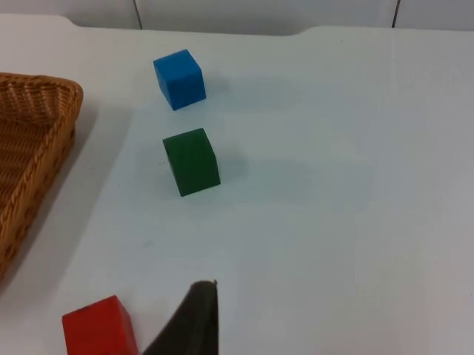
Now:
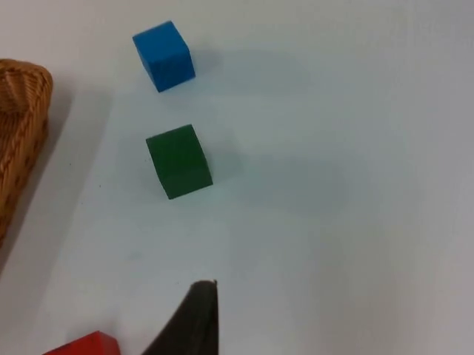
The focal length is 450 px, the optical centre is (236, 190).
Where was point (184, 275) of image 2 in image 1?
[193, 259]
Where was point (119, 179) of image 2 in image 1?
[136, 179]
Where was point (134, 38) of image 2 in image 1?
[154, 62]
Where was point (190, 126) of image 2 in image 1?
[202, 129]
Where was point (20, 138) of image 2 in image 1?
[53, 137]
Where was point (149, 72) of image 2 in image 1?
[167, 91]
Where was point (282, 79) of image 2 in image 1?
[283, 100]
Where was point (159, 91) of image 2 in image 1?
[174, 109]
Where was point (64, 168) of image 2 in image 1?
[86, 170]
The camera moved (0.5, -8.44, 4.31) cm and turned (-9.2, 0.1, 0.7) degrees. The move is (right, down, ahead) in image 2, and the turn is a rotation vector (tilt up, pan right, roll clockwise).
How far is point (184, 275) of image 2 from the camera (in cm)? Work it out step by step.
Same point in image 1: (193, 259)
Lens distortion: small
Corrected for the turn = (193, 259) rotated by (9.2, -0.1, -0.7) degrees = (193, 187)
Shift in y = 187 - 275 = -88 px
Pixels from centre = 187 - 190 = -3 px
Depth = (focal length · move down - pixels from centre · move ahead) / shift = (450 · (-8.44) - (-3) · 4.31) / (-88) = (-3798 - (-12.93)) / (-88) = -3785.07 / (-88) = 43.0 cm
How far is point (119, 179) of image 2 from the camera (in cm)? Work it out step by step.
Same point in image 1: (136, 179)
Lens distortion: small
Corrected for the turn = (136, 179) rotated by (9.2, -0.1, -0.7) degrees = (133, 107)
Shift in y = 107 - 179 = -72 px
Pixels from centre = 107 - 190 = -83 px
Depth = (focal length · move down - pixels from centre · move ahead) / shift = (450 · (-8.44) - (-83) · 4.31) / (-72) = (-3798 - (-357.73)) / (-72) = -3440.27 / (-72) = 47.8 cm
